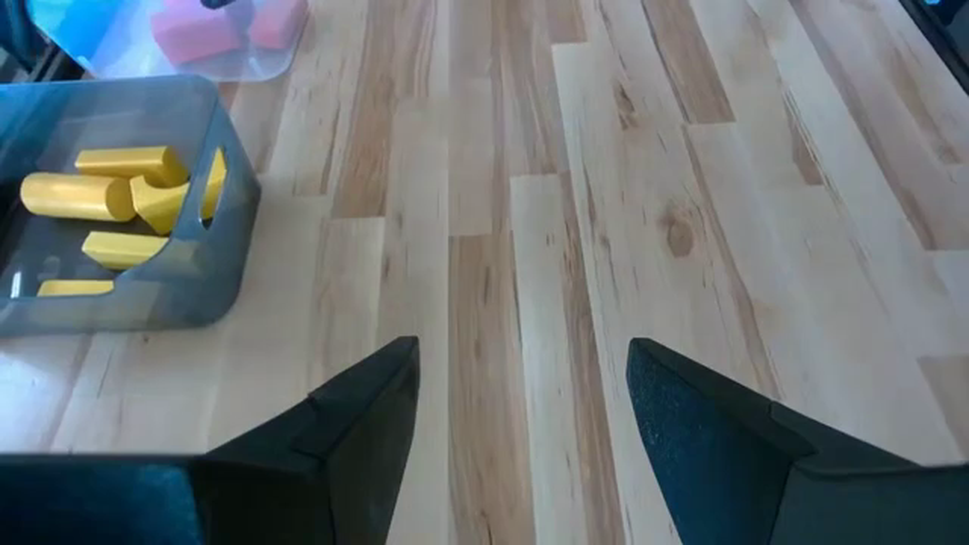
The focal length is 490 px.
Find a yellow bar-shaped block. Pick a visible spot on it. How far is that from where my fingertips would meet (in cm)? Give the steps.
Where the fingertips would meet: pixel (533, 362), depth: about 11.0 cm
Yellow bar-shaped block: pixel (58, 196), depth: about 32.3 cm
Ahead = object depth - fingertip depth = 32.3 - 11.0 = 21.3 cm
Right of the fingertips: about -29.6 cm
Down from the fingertips: about -7.3 cm
Total distance = sqrt(ahead^2 + right^2 + down^2) = sqrt(21.3^2 + (-29.6)^2 + (-7.3)^2) = 37.2 cm
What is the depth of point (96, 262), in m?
0.327
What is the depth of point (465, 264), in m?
0.323
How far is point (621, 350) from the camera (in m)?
0.291
